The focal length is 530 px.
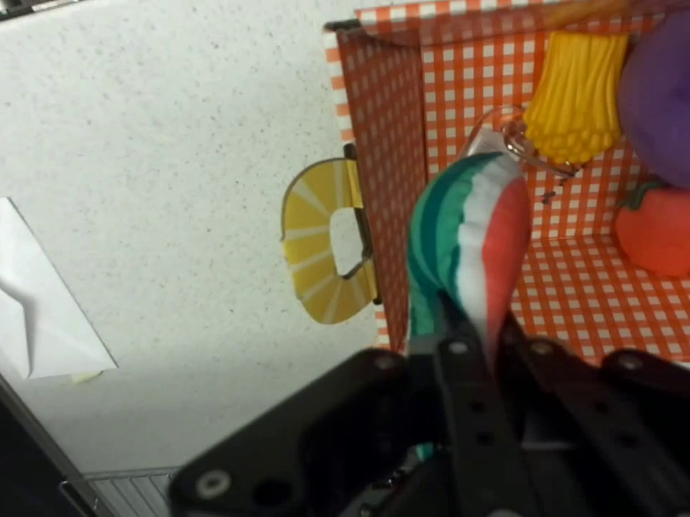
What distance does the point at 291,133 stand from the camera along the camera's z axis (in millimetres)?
321

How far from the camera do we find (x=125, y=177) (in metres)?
0.349

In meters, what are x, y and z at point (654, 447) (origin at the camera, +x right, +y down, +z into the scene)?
(0.051, 0.031, 0.084)

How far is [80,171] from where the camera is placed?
350 millimetres

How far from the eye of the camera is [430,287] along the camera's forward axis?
0.161 m

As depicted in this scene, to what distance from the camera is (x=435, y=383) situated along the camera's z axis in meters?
0.113

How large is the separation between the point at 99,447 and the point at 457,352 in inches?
19.98

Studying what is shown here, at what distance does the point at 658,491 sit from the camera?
73 millimetres

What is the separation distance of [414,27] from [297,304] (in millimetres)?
235

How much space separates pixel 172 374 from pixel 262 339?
9.3 cm

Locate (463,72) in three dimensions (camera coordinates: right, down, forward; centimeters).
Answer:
(6.5, -10.2, 28.6)

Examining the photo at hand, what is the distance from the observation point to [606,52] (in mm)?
254

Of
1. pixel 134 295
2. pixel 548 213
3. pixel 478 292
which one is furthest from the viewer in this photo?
pixel 134 295

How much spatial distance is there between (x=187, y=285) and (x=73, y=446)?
25.9 cm

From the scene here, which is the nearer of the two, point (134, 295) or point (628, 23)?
point (628, 23)

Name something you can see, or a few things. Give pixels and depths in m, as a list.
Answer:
- envelope [54, 315]: 0.424 m
- tomato [673, 232]: 0.277 m

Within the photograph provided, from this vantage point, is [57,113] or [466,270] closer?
[466,270]

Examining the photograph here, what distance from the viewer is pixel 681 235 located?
27.6cm
